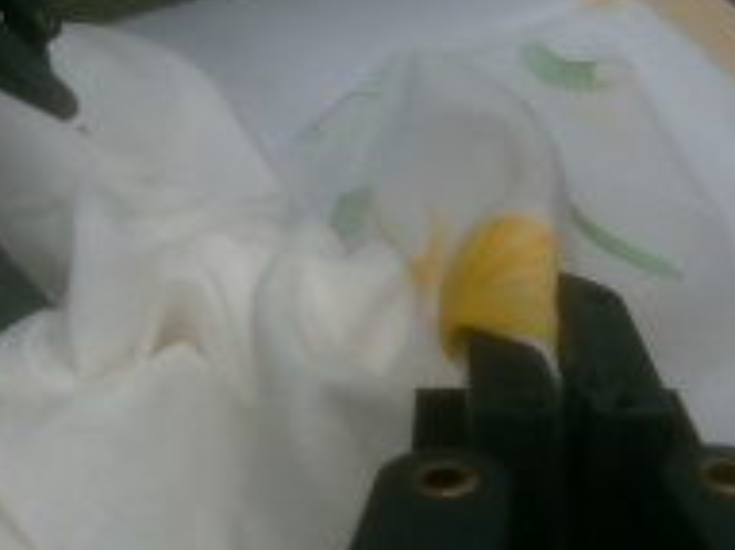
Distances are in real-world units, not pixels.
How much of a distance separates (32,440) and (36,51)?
0.331 ft

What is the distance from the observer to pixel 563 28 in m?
0.403

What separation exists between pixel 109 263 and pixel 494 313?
13.4cm

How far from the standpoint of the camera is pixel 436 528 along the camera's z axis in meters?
0.064

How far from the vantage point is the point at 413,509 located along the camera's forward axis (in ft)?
0.216

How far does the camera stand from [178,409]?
20.8 centimetres

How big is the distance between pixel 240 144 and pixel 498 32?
0.161m

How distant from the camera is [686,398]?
28.4cm

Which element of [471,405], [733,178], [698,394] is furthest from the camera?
[733,178]

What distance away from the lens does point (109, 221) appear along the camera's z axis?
224 mm

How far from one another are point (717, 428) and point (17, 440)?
21.6cm

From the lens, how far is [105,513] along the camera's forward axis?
7.85 inches

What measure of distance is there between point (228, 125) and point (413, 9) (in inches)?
5.47

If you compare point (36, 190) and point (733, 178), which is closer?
point (36, 190)

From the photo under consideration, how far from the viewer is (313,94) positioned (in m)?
0.343

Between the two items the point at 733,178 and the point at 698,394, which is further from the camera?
the point at 733,178

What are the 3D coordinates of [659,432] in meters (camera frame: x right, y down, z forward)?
(0.028, 0.015, 0.077)

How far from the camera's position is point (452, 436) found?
0.289 ft

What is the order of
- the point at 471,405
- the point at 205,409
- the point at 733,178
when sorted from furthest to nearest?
1. the point at 733,178
2. the point at 205,409
3. the point at 471,405

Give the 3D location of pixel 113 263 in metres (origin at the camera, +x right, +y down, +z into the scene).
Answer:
(-0.062, -0.003, 0.216)

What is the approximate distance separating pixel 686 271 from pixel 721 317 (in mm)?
23

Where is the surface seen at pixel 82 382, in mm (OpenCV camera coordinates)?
(-68, 26, 209)
